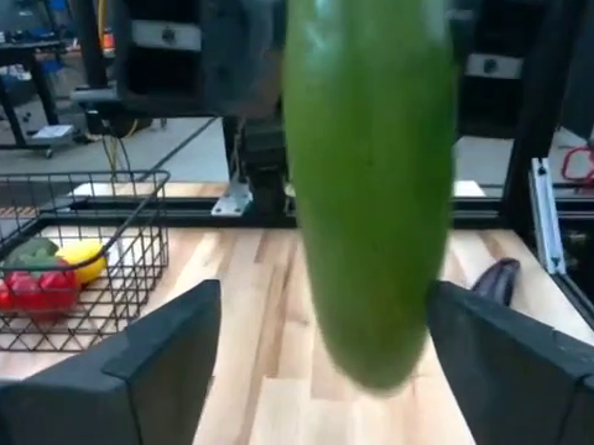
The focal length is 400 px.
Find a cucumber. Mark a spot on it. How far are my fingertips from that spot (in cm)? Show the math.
Where the fingertips would meet: pixel (326, 296), depth ≈ 11.0 cm
Cucumber: pixel (369, 74), depth ≈ 8.9 cm
Ahead = object depth - fingertip depth = 8.9 - 11.0 = -2.1 cm
Right of the fingertips ≈ 0.8 cm
Down from the fingertips ≈ -5.3 cm
Distance = sqrt(ahead^2 + right^2 + down^2) = sqrt((-2.1)^2 + 0.8^2 + (-5.3)^2) = 5.8 cm
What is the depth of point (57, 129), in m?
4.142
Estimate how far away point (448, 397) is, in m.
0.334
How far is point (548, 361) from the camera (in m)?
0.063
